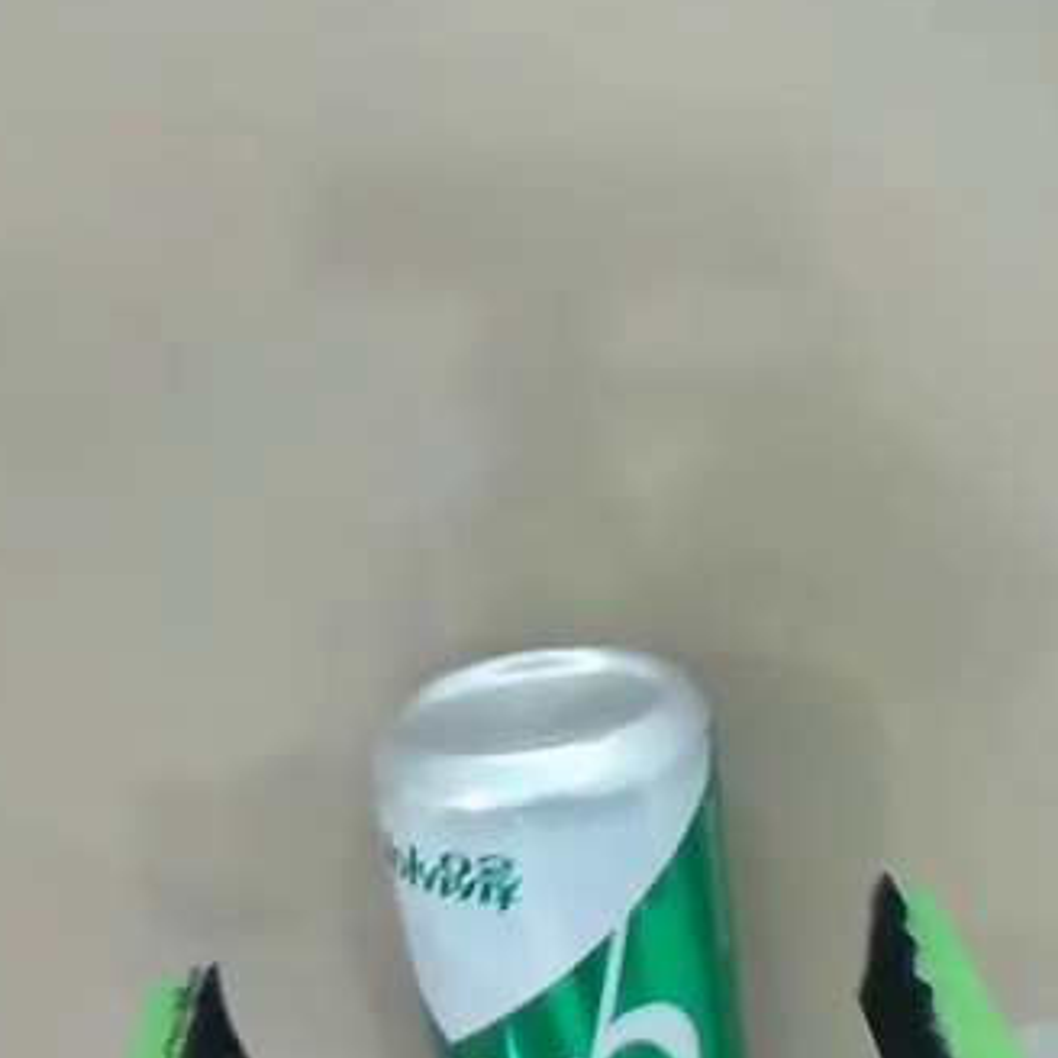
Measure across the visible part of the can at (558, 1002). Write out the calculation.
Actual size ≈ 4.7 cm
Endpoints: (429, 1017), (733, 984)
Size in the image = √((733 - 429)² + (1017 - 984)²) = 306 px
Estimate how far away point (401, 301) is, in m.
0.182
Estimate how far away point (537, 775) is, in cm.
15.5
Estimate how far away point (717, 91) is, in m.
0.170
